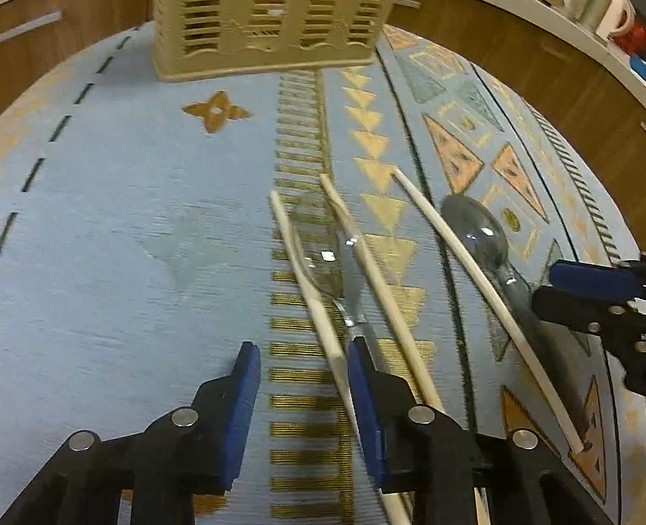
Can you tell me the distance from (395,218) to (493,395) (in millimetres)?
106

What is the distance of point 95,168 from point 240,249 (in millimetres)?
99

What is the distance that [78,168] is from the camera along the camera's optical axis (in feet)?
0.505

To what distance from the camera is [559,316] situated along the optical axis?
14.5 centimetres

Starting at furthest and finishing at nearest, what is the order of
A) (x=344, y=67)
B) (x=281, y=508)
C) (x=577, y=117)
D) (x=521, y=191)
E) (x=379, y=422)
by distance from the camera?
(x=577, y=117)
(x=344, y=67)
(x=521, y=191)
(x=281, y=508)
(x=379, y=422)

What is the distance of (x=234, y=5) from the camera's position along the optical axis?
175 millimetres

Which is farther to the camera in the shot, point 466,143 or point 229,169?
point 466,143

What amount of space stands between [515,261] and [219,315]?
6.81 inches

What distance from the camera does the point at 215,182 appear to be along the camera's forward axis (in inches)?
6.65

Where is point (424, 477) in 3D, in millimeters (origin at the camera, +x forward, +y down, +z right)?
(61, 45, 22)

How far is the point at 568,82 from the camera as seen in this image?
26.18 inches

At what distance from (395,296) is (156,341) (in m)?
0.107

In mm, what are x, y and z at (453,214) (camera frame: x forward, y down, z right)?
(198, -29, 78)

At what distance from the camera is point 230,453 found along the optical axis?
70mm

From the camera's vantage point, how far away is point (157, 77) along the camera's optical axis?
206 mm

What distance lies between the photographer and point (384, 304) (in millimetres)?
154

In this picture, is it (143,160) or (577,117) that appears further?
(577,117)

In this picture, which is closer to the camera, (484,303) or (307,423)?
(307,423)

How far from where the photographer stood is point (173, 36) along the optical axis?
7.00 inches

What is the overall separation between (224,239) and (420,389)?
0.110 metres

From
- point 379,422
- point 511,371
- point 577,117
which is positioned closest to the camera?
point 379,422

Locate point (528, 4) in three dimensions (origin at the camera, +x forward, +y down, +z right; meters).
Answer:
(0.425, -0.474, 0.389)

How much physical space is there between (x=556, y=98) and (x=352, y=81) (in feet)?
2.738
